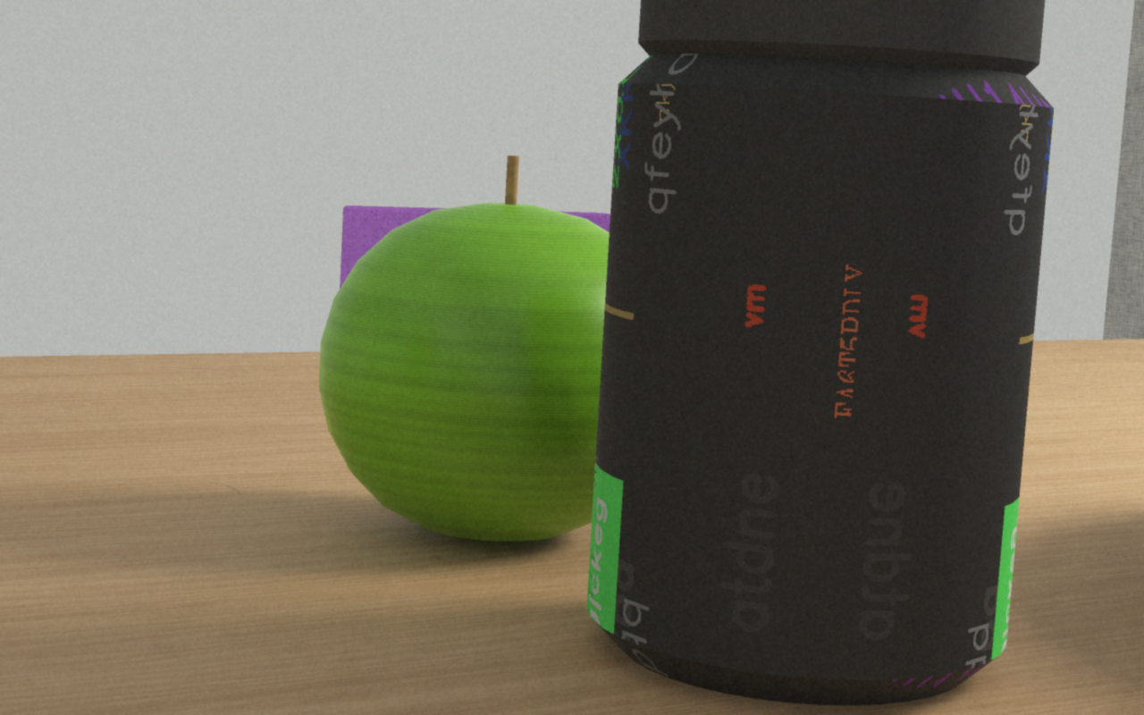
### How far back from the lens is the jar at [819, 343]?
11.2 inches

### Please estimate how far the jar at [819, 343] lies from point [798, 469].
0.8 inches

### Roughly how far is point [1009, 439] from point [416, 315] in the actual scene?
4.8 inches

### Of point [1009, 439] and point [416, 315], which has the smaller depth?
point [1009, 439]

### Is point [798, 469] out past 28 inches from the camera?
nope

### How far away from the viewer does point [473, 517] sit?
14.8 inches

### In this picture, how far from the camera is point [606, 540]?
12.3 inches

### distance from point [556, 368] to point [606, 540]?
2.4 inches

